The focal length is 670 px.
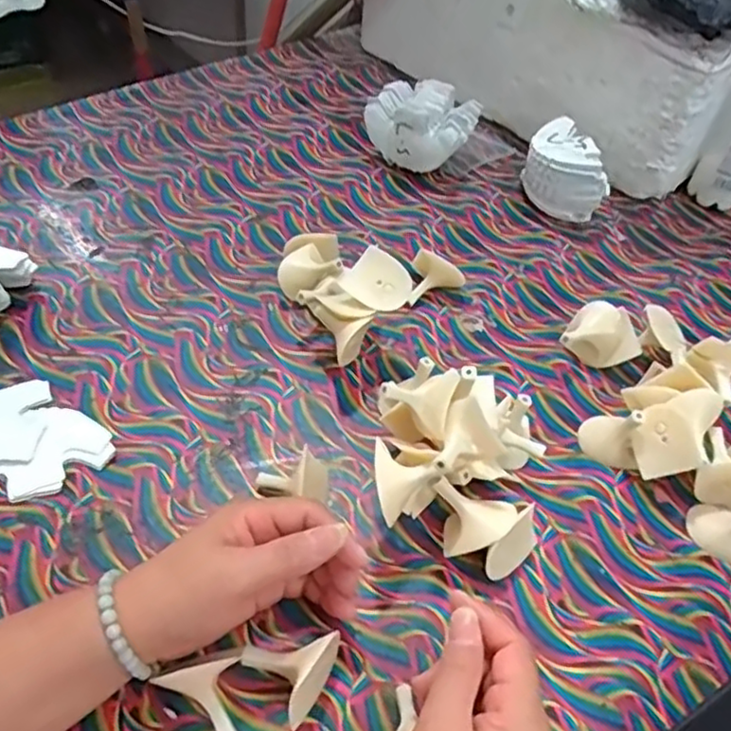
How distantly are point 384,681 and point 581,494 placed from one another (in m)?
0.195

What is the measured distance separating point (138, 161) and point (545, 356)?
18.51 inches

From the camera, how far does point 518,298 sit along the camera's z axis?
1.994ft

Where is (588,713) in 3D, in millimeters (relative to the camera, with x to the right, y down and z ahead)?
(131, 204, 388)

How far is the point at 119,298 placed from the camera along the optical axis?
569mm

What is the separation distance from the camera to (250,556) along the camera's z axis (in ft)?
1.158

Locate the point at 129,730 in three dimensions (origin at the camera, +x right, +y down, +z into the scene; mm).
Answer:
(-129, 199, 361)

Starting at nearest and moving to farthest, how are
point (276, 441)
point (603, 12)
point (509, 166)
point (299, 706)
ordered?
point (299, 706)
point (276, 441)
point (603, 12)
point (509, 166)

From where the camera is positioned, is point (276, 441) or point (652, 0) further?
point (652, 0)

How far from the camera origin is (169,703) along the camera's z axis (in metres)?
0.369

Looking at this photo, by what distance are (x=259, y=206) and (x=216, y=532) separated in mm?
399

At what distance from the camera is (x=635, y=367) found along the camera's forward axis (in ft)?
1.808

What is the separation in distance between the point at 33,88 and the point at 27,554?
2561 millimetres

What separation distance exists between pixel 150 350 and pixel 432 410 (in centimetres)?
24.8

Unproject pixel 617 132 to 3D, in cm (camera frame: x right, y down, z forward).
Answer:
(26.5, -24.5, 70.0)

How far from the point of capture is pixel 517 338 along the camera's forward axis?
1.907ft

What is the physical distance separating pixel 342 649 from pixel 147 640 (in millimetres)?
116

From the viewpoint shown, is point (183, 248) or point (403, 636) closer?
point (403, 636)

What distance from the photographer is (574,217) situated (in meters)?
0.687

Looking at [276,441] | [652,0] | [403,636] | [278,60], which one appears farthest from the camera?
[278,60]

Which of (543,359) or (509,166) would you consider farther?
(509,166)

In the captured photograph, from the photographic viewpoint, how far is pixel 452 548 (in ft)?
1.387

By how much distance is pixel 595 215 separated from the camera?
0.695 metres
